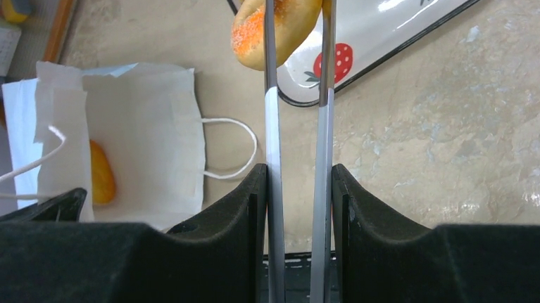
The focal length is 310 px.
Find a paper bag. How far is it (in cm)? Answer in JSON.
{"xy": [127, 106], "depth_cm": 45.7}
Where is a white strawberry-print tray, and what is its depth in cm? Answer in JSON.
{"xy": [398, 0], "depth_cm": 31.5}
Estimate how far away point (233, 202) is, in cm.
9.6
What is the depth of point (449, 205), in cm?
31.8
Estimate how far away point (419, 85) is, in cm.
31.9
